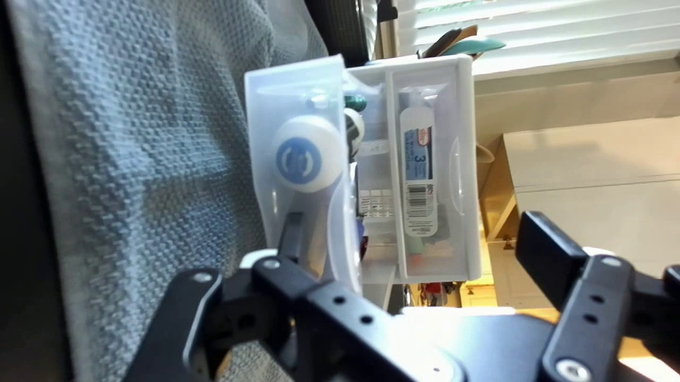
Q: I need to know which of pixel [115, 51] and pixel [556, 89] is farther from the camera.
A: Pixel [556, 89]
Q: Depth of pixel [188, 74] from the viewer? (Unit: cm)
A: 21.7 cm
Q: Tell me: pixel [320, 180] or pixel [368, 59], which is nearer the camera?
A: Pixel [320, 180]
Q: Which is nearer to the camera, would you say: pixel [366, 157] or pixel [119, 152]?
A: Pixel [119, 152]
